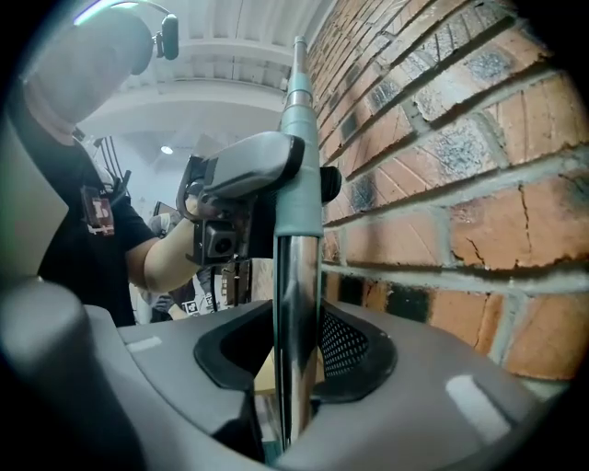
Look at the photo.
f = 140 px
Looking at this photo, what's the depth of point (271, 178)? That's 61 mm.
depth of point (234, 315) Looks like 74 mm.
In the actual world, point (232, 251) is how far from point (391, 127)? Best guess: 224 mm.
